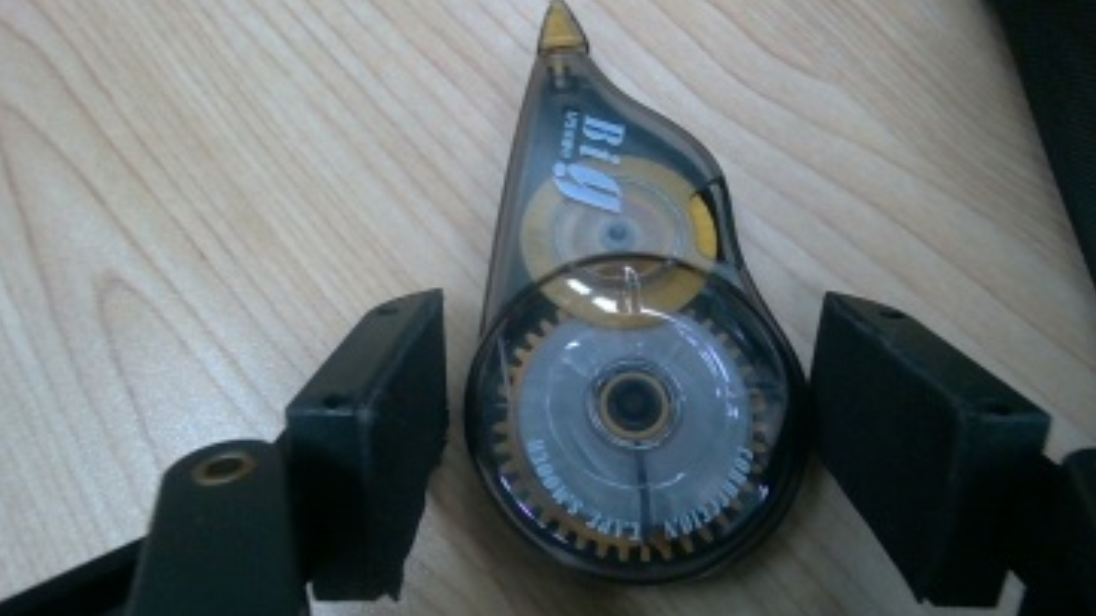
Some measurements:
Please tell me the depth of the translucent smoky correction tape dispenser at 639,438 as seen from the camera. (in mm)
82 mm.
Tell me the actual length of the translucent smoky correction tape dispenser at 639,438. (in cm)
6.3 cm.
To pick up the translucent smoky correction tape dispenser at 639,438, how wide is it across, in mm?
40 mm.
